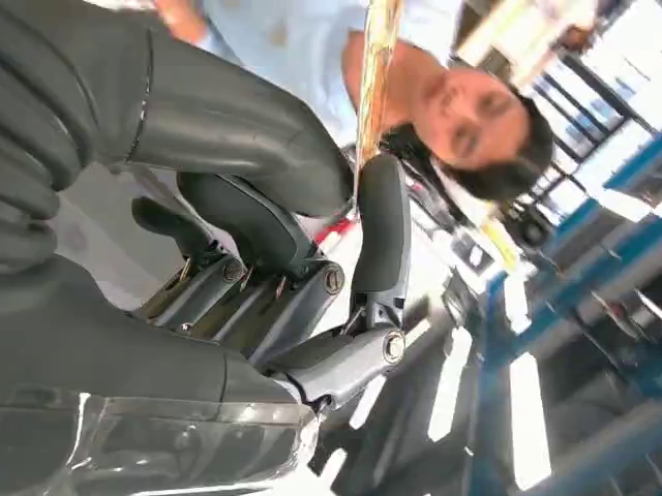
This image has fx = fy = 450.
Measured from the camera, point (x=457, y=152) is 68.3 centimetres away.
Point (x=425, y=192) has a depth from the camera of 193.8 centimetres.
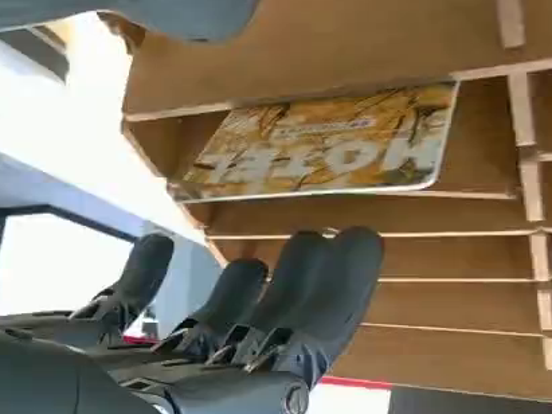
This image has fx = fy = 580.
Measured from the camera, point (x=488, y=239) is 17.7 centimetres away.
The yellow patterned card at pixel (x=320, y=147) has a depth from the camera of 11.9 centimetres.
